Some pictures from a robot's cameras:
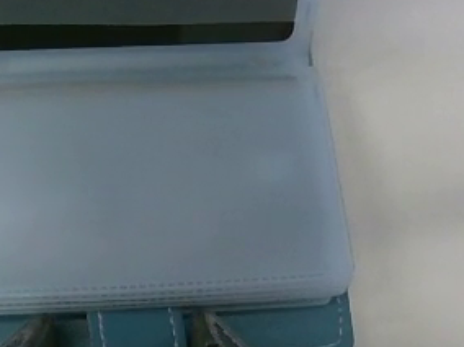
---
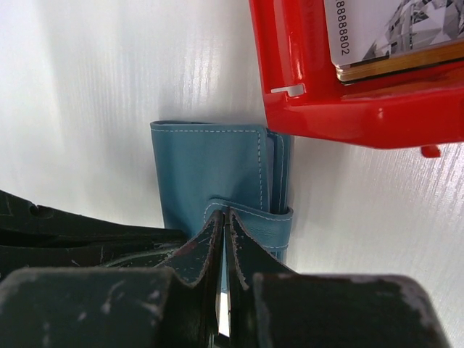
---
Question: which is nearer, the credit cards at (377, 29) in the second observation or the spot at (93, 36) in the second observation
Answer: The credit cards at (377, 29) in the second observation is nearer.

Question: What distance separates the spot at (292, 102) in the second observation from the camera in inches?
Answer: Close to 3.5 in.

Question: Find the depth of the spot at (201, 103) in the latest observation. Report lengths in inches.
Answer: I'd estimate 6.3 in.

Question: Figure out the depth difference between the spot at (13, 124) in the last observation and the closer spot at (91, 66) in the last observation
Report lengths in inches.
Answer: 2.4 in, approximately.

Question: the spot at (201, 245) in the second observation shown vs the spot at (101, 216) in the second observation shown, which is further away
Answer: The spot at (101, 216) in the second observation shown.

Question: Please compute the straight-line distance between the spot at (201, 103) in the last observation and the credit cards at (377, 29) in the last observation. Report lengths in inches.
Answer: I'd say 3.6 in.

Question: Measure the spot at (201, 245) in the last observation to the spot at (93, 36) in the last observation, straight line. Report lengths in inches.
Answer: Just about 6.3 in.

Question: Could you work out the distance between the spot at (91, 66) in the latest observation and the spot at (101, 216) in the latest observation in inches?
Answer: About 4.6 in.

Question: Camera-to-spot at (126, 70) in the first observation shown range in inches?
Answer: It's roughly 6.5 in from the lens.

